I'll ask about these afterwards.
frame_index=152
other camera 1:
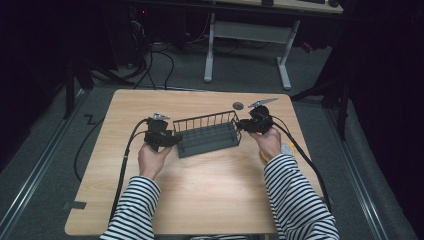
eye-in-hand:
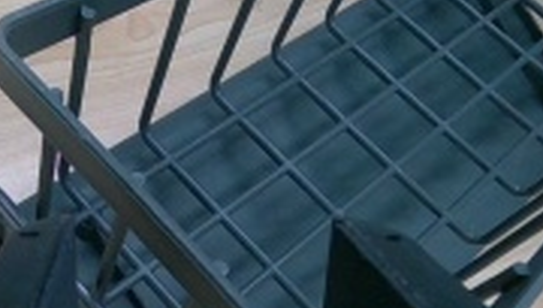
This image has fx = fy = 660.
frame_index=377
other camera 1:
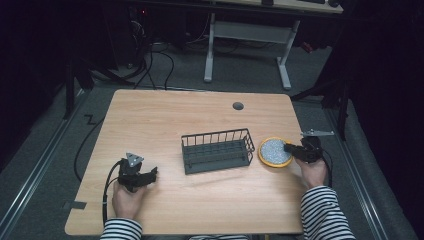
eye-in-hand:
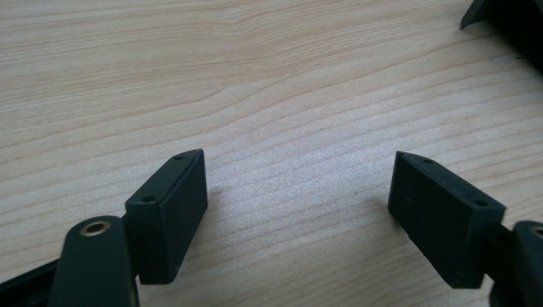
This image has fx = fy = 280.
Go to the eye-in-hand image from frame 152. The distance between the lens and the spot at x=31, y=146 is 0.213 m.
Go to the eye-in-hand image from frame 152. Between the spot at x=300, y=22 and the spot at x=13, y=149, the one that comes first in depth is the spot at x=13, y=149.
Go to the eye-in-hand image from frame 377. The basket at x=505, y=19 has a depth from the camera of 0.163 m.
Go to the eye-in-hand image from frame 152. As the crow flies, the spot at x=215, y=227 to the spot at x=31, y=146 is 0.069 m.
